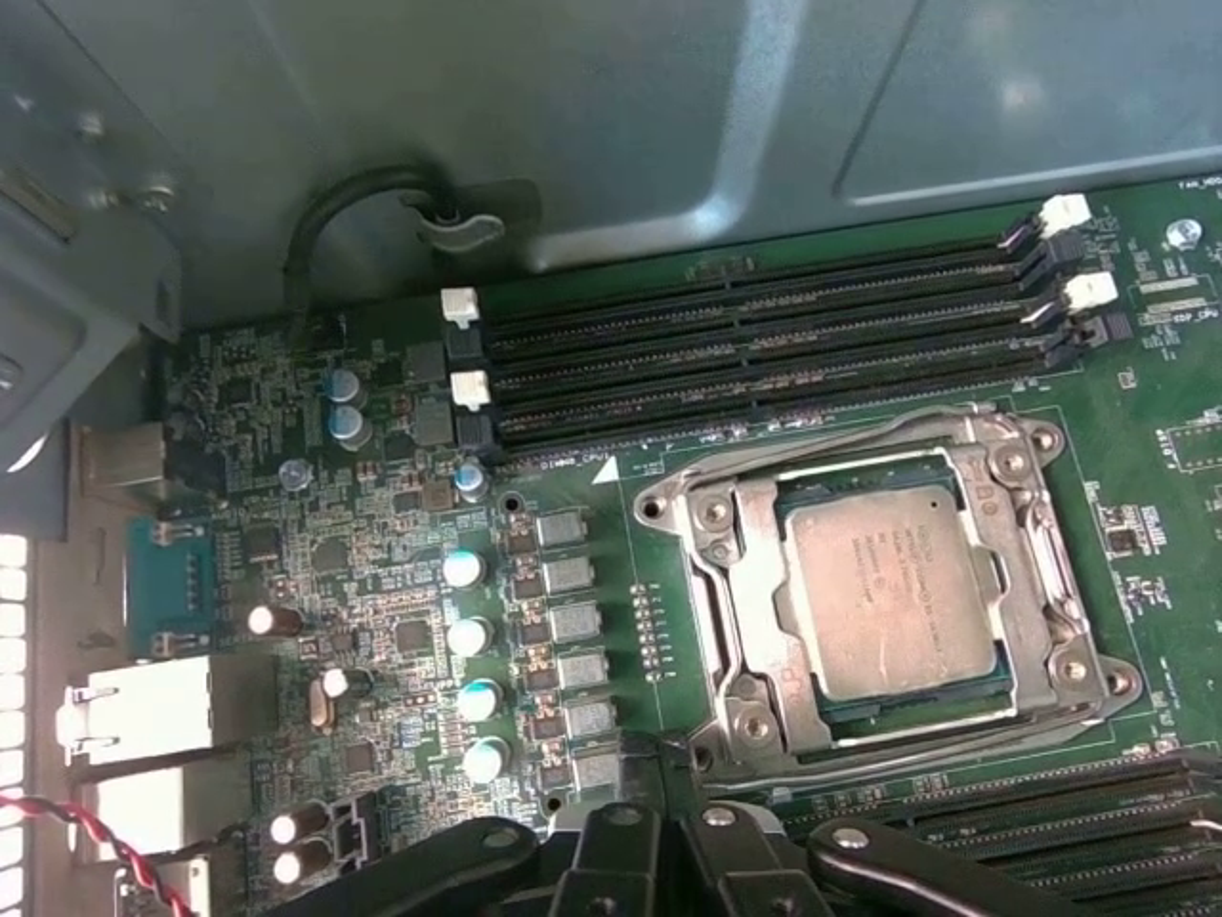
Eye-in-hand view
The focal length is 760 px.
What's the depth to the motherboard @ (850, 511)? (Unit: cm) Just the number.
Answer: 16.7
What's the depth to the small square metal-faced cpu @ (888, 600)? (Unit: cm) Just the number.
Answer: 16.2
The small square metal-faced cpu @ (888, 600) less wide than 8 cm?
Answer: Yep
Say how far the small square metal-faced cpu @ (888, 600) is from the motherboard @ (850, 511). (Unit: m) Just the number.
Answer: 0.021
